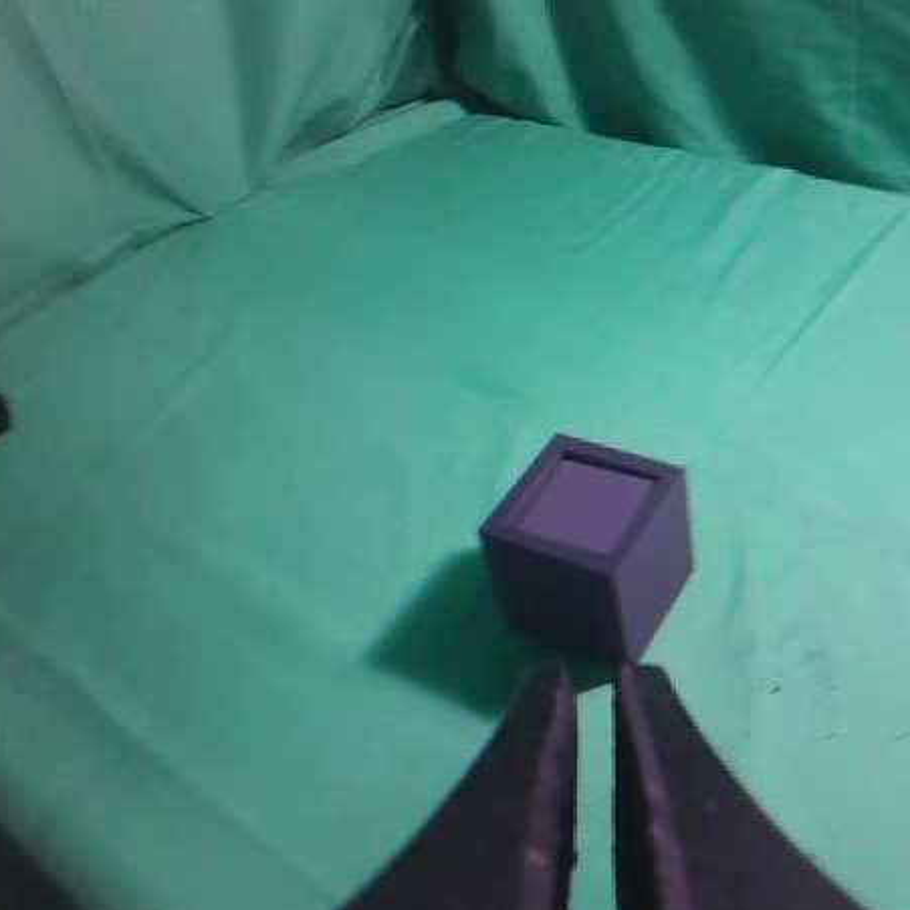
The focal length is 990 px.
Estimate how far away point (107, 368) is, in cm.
80.6
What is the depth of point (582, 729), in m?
0.496
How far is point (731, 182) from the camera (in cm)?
89.1
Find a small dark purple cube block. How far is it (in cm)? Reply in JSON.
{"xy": [586, 543], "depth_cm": 48.3}
